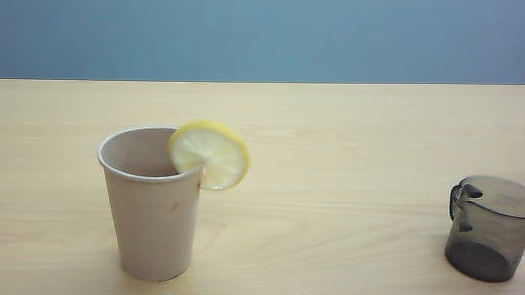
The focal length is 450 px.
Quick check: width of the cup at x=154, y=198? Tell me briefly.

Edge to edge, the cup at x=154, y=198 spans 6.0 cm.

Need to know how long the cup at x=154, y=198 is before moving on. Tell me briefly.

The longest visible dimension of the cup at x=154, y=198 is 11.2 cm.

